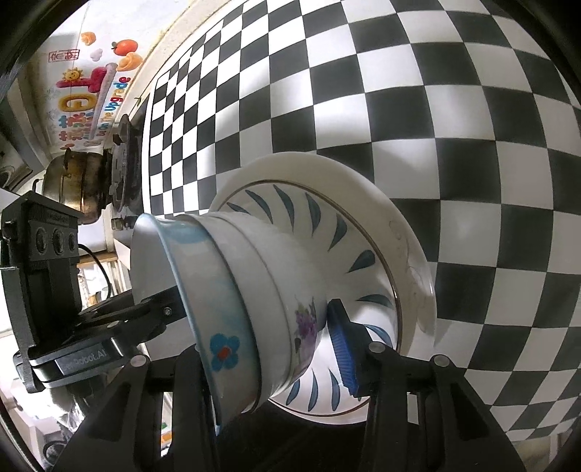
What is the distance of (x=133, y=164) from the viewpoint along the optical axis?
1.184 ft

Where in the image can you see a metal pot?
(76, 181)

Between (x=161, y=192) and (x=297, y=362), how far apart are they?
1.188ft

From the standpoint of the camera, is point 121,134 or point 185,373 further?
point 121,134

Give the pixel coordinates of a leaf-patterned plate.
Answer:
[348, 232]

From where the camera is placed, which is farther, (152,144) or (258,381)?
(152,144)

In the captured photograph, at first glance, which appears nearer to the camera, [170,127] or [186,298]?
[186,298]

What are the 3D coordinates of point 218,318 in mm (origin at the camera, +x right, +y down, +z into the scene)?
(-24, 25, 70)

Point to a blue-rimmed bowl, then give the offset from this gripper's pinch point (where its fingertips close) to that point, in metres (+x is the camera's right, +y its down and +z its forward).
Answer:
(203,297), offset (-0.030, -0.019, -0.060)

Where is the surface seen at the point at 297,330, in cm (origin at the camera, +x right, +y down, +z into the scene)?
(0.4, 3.6, 9.2)

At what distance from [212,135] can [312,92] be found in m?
0.132

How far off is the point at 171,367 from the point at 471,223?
0.166 metres

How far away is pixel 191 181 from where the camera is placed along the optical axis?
263mm

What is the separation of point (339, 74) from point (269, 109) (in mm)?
69

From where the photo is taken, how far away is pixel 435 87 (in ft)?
0.290

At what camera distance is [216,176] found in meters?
0.227

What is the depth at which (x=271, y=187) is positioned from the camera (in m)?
0.142

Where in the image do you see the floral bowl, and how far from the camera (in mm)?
[290,319], 90 mm

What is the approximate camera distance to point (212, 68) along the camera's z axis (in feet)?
0.676

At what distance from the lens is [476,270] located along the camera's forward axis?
9.8 cm

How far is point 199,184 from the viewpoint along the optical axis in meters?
0.250
